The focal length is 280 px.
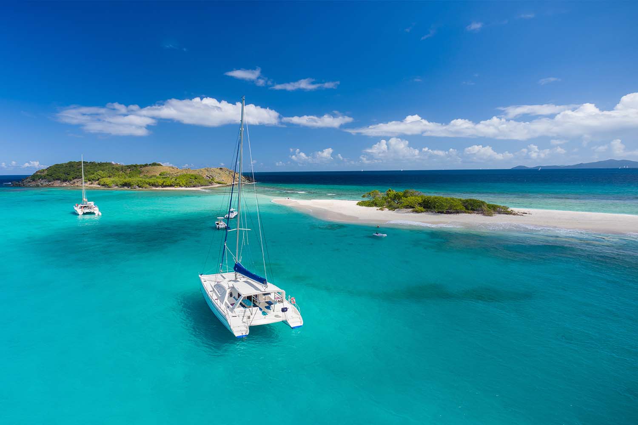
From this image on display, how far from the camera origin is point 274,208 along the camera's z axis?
76.2 m

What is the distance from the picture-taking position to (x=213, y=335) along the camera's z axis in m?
18.8

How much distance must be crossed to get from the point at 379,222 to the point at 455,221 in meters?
14.8

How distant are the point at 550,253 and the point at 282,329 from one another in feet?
118

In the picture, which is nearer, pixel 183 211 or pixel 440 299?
pixel 440 299

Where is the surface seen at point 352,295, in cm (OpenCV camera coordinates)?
(299, 730, 2509)

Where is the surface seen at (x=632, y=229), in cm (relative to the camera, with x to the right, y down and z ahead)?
(5170, 277, 4684)

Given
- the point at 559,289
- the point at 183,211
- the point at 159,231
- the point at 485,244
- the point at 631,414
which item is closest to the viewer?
the point at 631,414

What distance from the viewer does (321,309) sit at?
22.6 metres

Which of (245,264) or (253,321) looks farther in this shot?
(245,264)

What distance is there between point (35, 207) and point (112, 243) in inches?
2161

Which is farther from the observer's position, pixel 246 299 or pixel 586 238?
pixel 586 238

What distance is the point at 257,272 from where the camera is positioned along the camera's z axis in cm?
3012

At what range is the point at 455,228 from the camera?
163ft

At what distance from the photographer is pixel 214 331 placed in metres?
19.2

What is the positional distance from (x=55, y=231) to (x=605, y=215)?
102 metres

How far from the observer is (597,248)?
37.7 metres

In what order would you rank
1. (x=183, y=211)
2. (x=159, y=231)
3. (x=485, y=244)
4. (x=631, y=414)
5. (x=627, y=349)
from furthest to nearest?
(x=183, y=211), (x=159, y=231), (x=485, y=244), (x=627, y=349), (x=631, y=414)

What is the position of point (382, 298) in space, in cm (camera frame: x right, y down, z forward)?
(550, 741, 2458)

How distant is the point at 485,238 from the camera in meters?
43.1

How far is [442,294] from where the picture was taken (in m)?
25.1

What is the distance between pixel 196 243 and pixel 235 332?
27.0 meters

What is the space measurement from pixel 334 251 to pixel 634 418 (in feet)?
90.3
